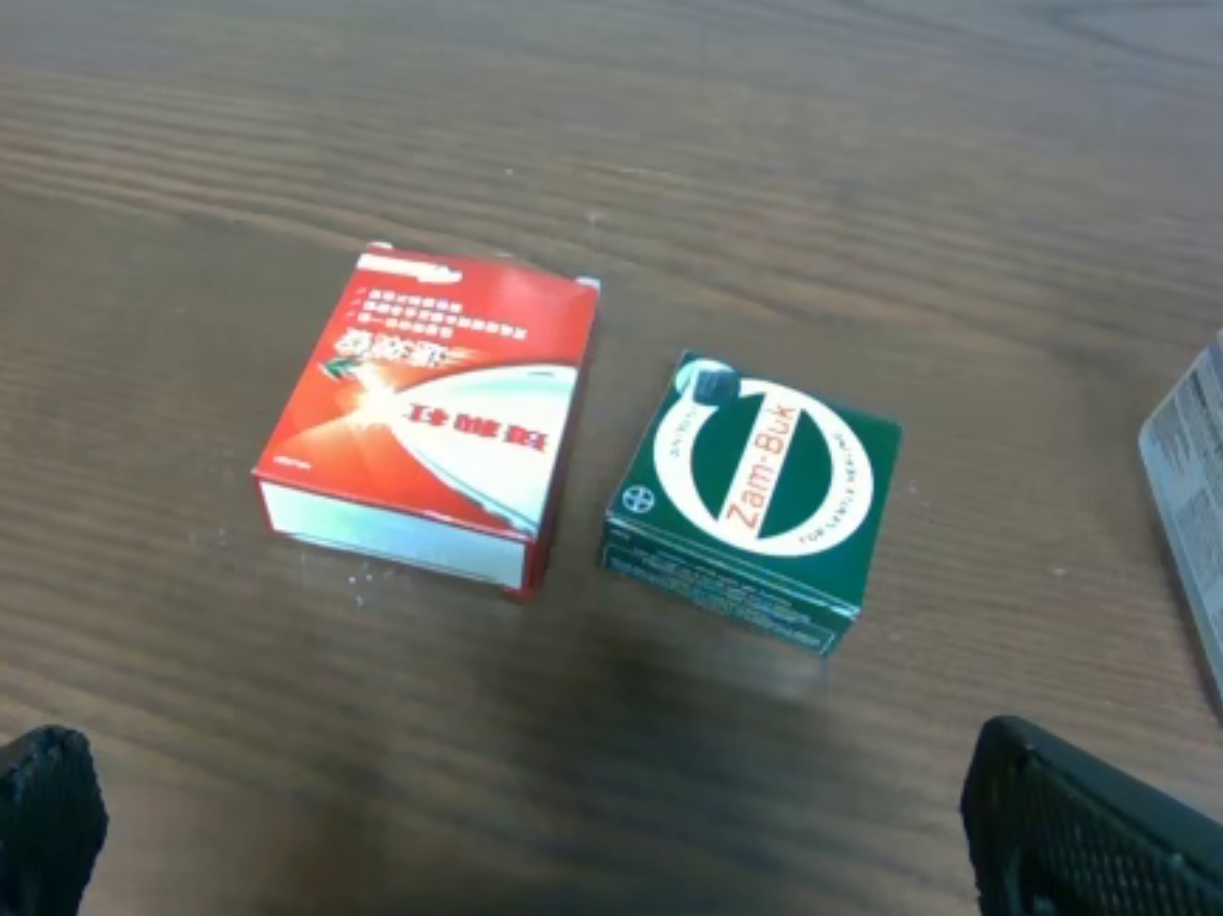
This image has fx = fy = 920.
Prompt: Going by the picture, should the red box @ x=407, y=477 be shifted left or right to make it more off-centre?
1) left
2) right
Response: 1) left

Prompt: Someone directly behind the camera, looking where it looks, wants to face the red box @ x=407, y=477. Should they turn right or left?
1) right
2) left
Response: 2) left

